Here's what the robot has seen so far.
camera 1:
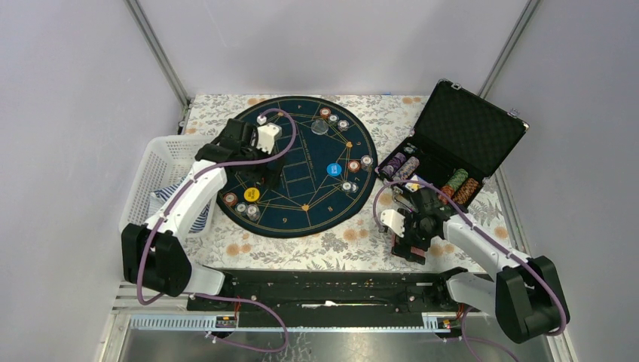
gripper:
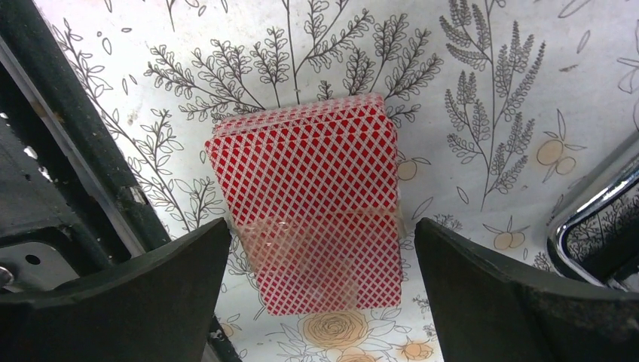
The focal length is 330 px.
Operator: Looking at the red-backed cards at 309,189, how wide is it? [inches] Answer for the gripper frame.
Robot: 2.5 inches
